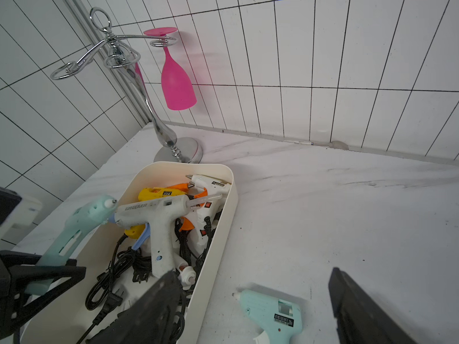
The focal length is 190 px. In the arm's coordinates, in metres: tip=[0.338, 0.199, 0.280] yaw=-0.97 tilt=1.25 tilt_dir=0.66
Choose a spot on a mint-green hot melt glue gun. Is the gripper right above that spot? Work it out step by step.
Mint-green hot melt glue gun: pixel (91, 215)
Spot straight below the gripper: (287, 343)
Gap right in the image: about -0.232 m
Gap up in the image: about 0.106 m
Image right, in the arm's axes = (cos(yaw), sin(yaw)) = (cos(-0.97), sin(-0.97)) = (0.565, -0.825)
Image up, in the arm's axes = (-sin(yaw), cos(yaw)) = (0.825, 0.565)
Move = gap right * image right + gap up * image up = -0.232 * (0.565, -0.825) + 0.106 * (0.825, 0.565) = (-0.044, 0.251) m
Goal = tip + move = (0.338, 0.199) + (-0.044, 0.251) = (0.294, 0.450) m
Length of the move = sqrt((-0.044)^2 + 0.251^2) = 0.255 m
Lined up (within 0.02 m)? 0.255 >= 0.02, so no
